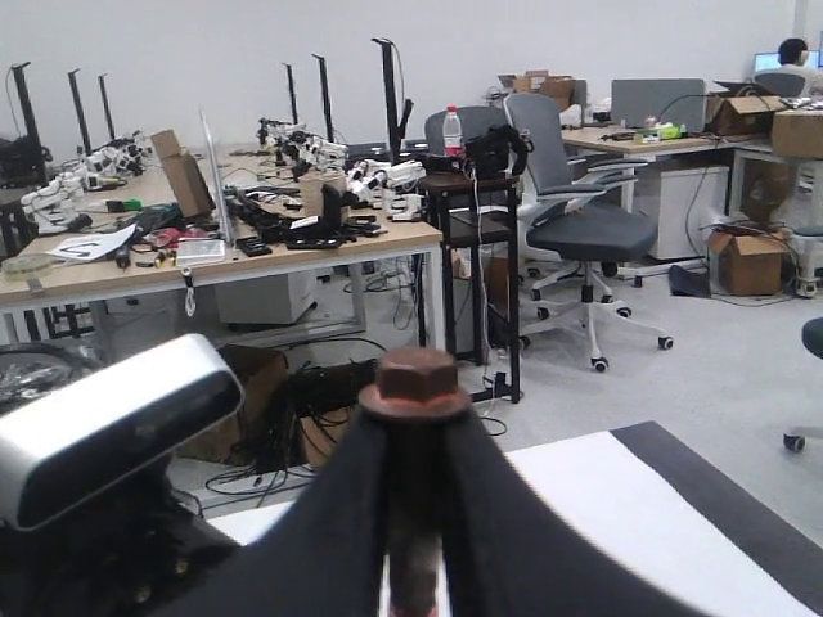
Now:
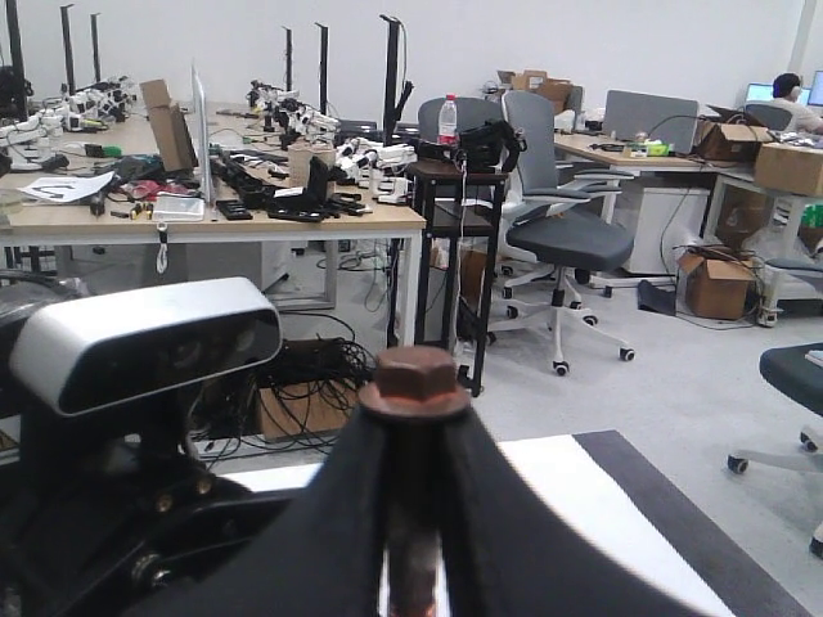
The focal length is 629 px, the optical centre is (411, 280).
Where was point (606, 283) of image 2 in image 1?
[635, 273]
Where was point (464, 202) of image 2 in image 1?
[479, 210]
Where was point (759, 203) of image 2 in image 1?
[782, 173]
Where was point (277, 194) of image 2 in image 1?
[293, 226]
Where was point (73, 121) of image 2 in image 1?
[92, 180]
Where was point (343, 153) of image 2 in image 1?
[354, 177]
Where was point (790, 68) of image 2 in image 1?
[794, 33]
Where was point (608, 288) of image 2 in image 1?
[638, 278]
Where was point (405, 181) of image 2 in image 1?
[418, 197]
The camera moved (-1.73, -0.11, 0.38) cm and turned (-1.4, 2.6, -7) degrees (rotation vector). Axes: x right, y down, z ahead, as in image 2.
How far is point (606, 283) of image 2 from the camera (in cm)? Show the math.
In image 1: (635, 273)
Lens distortion: small
Corrected for the turn = (635, 273) rotated by (1.4, -2.6, 7) degrees = (604, 283)
Disparity in x = 604 - 606 = -2 px, too small to triangulate
Estimated depth ≈ 344.7 cm
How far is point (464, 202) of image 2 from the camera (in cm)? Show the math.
In image 1: (479, 210)
Lens distortion: small
Corrected for the turn = (479, 210) rotated by (1.4, -2.6, 7) degrees = (459, 202)
Disparity in x = 459 - 464 = -5 px, too small to triangulate
Estimated depth ≈ 214.3 cm
